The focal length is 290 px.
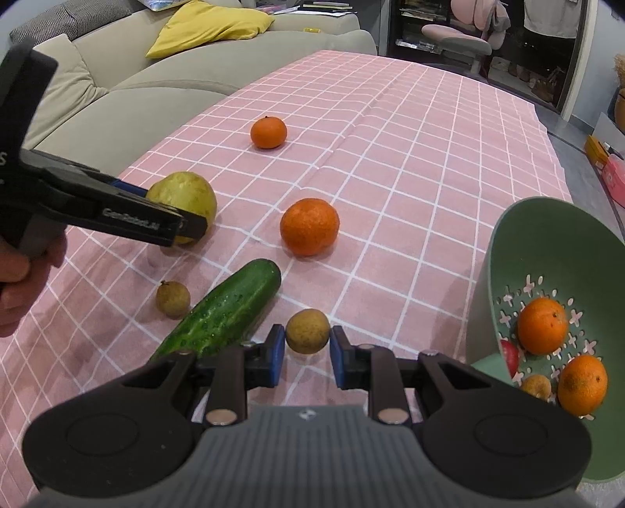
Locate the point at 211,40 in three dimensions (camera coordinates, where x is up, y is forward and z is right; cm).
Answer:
(83.0, 80.0, -36.2)

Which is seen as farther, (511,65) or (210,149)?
(511,65)

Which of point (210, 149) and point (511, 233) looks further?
point (210, 149)

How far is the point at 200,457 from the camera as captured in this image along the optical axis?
1.65 inches

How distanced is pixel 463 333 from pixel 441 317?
2.1 cm

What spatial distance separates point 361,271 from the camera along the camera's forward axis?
8.87 inches

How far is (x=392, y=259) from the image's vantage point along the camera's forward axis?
0.758ft

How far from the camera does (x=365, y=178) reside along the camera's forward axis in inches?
11.56

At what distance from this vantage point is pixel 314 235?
0.21 metres

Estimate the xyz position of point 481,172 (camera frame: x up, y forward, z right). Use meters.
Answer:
(0.115, 0.304, 0.212)

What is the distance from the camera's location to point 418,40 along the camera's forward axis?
175.6cm

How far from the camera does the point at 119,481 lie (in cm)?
3.1

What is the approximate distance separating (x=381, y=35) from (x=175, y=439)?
274.0 cm

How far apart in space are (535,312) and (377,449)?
0.19m

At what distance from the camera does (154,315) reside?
207mm

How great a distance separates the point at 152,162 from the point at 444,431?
16.64 inches

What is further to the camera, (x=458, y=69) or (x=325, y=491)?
(x=458, y=69)

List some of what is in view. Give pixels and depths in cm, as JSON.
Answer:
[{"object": "green colander bowl", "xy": [547, 250], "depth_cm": 18.3}, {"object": "small brown longan", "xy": [308, 330], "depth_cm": 14.1}, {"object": "cucumber", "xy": [227, 313], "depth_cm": 17.1}]
